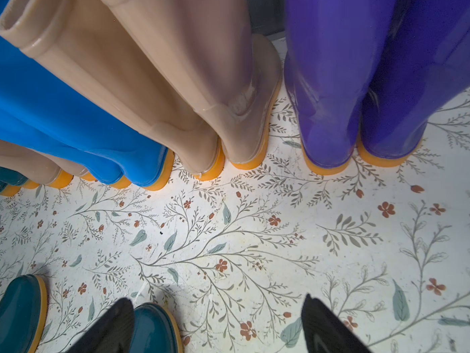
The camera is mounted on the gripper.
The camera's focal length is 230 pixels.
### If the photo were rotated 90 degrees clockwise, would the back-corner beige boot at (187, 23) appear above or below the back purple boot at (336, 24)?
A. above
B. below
A.

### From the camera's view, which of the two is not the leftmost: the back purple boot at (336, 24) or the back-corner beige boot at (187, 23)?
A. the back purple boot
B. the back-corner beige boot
A.

